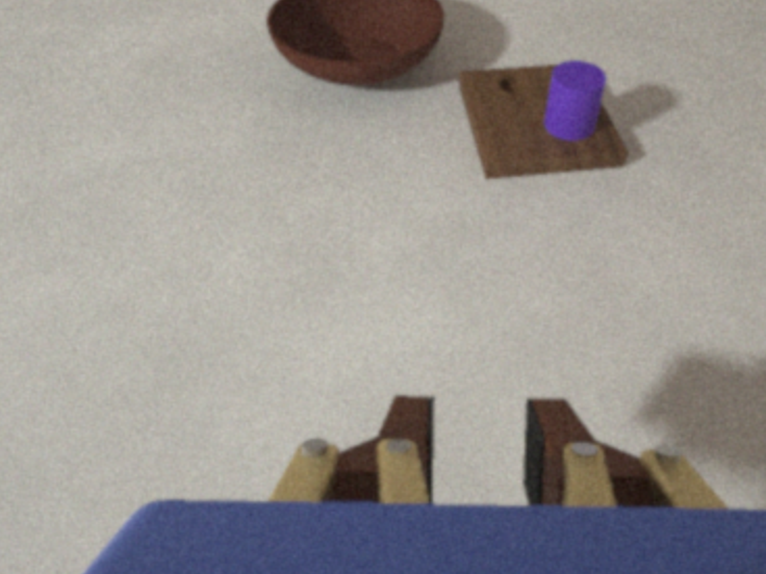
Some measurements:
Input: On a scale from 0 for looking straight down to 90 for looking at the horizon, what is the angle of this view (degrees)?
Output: Around 38°.
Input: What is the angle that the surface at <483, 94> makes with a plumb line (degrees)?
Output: Around 90°.
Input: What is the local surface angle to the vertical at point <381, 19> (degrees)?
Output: Around 51°.
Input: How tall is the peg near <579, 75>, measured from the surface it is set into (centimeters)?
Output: Around 3 cm.
